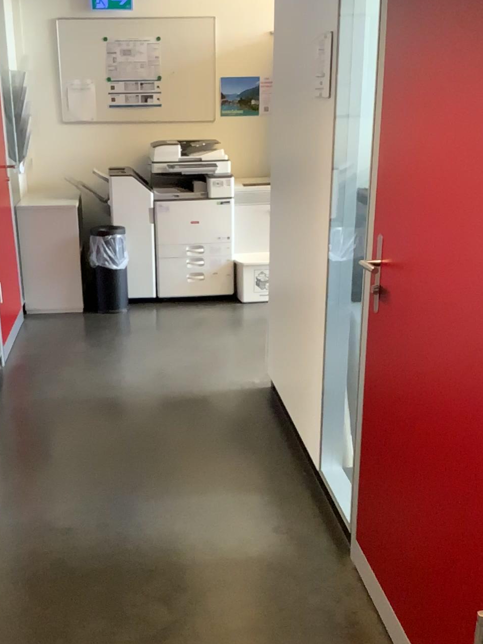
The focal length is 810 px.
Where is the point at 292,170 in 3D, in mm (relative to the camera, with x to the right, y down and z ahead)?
(205, -606, 3294)

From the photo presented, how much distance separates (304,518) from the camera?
119 inches

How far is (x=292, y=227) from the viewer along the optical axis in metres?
3.38

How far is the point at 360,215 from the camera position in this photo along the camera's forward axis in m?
2.72

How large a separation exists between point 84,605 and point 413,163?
1.63 m

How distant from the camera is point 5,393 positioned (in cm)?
417

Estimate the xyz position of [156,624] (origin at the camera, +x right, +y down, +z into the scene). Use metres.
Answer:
(-0.26, 0.91, 2.39)

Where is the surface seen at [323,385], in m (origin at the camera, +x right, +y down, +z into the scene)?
(0.31, 0.25, 3.11)

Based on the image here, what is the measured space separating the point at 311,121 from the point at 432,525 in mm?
1623

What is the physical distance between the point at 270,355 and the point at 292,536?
4.76 ft

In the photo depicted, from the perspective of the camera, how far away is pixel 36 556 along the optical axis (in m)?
2.73

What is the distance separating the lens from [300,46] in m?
3.08

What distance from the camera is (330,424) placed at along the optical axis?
3.12 metres

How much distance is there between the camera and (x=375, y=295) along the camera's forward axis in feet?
8.07

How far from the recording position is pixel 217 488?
3233mm
